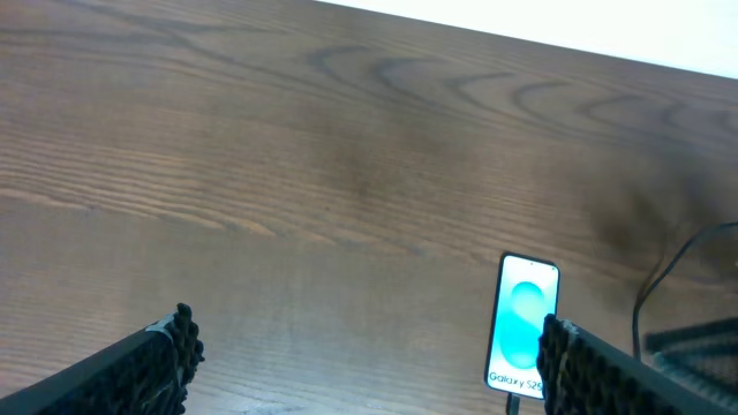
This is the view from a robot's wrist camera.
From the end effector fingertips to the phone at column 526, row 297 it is 41 cm.
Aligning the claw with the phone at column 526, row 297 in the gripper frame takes 19 cm to the right and 23 cm down.
